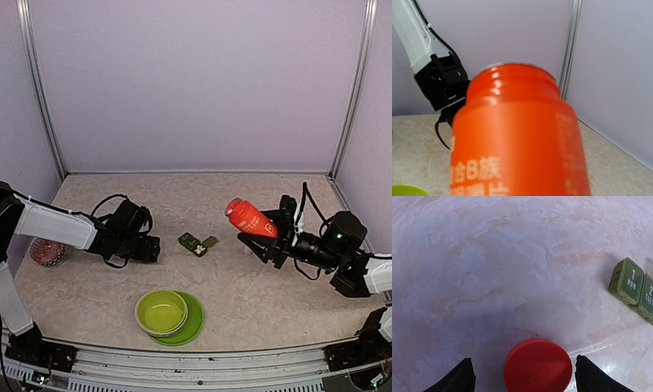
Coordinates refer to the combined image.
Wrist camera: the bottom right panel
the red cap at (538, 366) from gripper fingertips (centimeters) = 1.1
